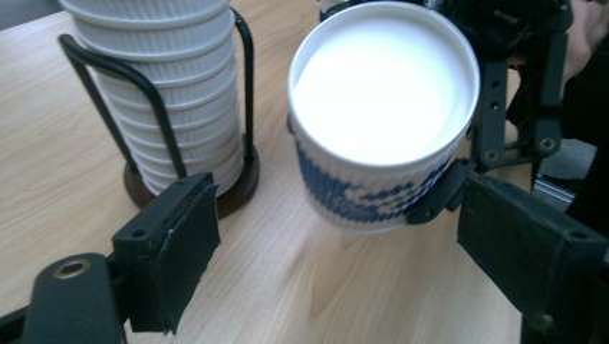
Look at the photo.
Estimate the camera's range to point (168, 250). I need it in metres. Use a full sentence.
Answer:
Point (168, 250) is at a depth of 0.068 m.
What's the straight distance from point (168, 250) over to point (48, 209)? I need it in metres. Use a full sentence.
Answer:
The estimated distance from point (48, 209) to point (168, 250) is 0.229 m.
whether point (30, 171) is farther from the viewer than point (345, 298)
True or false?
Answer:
True
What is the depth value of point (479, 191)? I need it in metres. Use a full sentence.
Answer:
The camera sees point (479, 191) at a depth of 0.086 m.
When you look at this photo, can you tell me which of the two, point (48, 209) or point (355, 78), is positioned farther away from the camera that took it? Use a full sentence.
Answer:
Out of point (48, 209) and point (355, 78), the one further from the camera is point (48, 209).
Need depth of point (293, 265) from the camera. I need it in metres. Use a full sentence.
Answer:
Point (293, 265) appears at a camera distance of 0.224 m.
